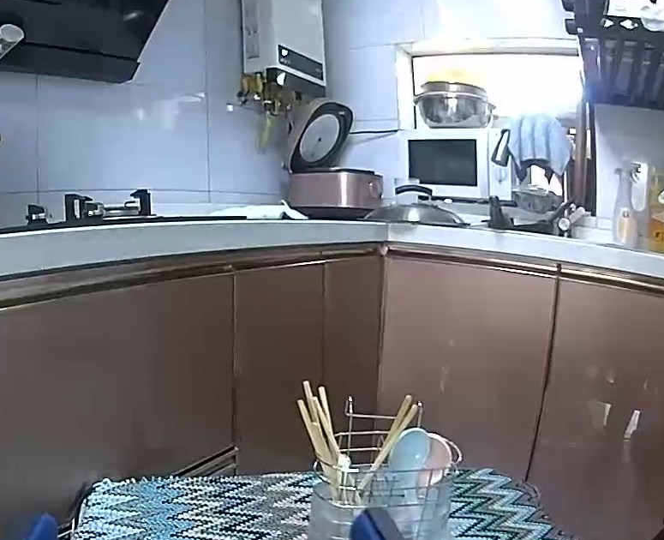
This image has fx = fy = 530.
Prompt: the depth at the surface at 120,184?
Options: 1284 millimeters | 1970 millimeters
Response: 1284 millimeters

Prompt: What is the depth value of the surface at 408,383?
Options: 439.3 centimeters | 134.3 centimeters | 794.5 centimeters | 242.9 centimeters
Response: 134.3 centimeters

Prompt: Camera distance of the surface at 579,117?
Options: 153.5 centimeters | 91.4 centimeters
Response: 153.5 centimeters

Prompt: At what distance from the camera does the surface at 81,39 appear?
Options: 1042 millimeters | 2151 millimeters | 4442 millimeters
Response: 1042 millimeters

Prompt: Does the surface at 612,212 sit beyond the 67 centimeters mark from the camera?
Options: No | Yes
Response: Yes

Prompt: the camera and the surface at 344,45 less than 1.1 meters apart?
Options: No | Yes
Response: No

